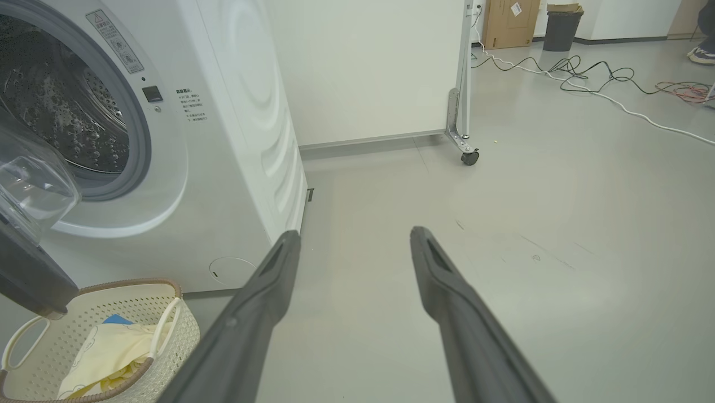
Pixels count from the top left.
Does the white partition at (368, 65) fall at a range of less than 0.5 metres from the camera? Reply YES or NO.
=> NO
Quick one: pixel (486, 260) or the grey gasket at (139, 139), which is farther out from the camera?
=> pixel (486, 260)
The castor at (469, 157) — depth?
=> approximately 1.008 metres
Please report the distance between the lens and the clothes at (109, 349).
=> approximately 0.460 metres
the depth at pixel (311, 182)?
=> approximately 1.053 metres
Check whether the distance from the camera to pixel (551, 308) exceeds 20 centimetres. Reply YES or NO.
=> YES
